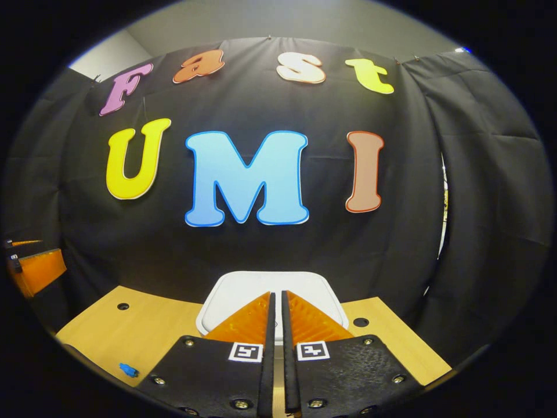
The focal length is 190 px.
Given the point at [160, 101] and the point at [180, 332], return the one closer to the camera.
Answer:
the point at [180, 332]
How far away from the viewer does the point at [398, 152] sit (millimetres)?
Answer:
548 mm
Distance from camera: which is greater, the point at [313, 289] or the point at [293, 107]?
Answer:
the point at [293, 107]
What's the as-the-crow-flies distance from the point at [398, 152] to the point at [262, 173] (millimetres)?
Answer:
501 mm
Please report the distance between the lens and the point at [262, 173]. I need it in millimetres.
Answer:
491 mm
So how far away from us is the point at [225, 197] in this picture (millimetres)?
Answer:
481 mm
